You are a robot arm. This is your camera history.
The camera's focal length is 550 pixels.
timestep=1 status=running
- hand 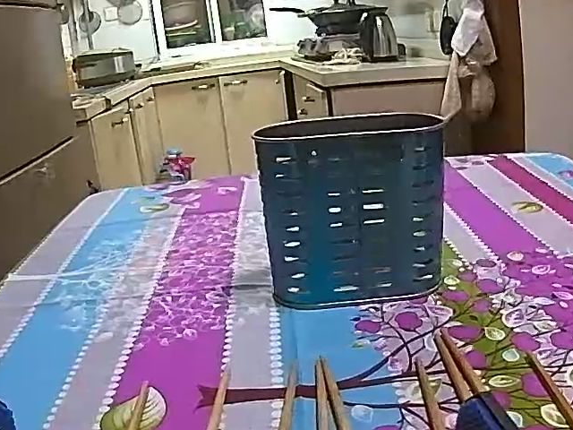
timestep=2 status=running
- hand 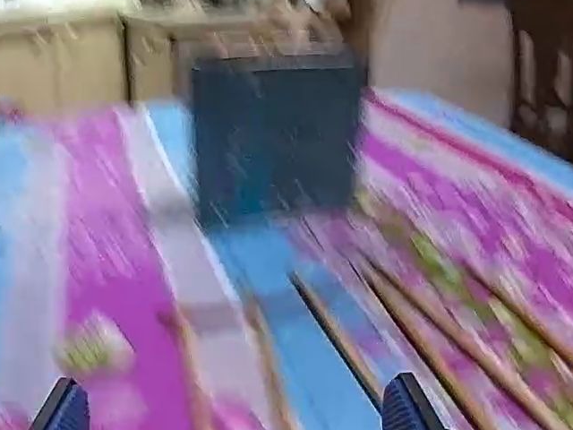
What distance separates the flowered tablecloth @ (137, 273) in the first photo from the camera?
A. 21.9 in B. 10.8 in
A. 21.9 in
